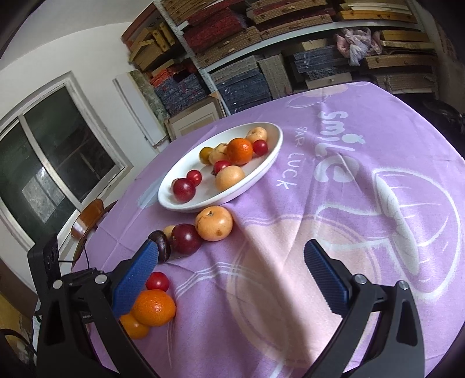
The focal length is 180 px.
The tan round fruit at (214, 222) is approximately 4 centimetres in width.
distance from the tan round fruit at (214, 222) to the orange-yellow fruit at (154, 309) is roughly 12 centimetres
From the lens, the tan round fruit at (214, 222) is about 20 centimetres away.
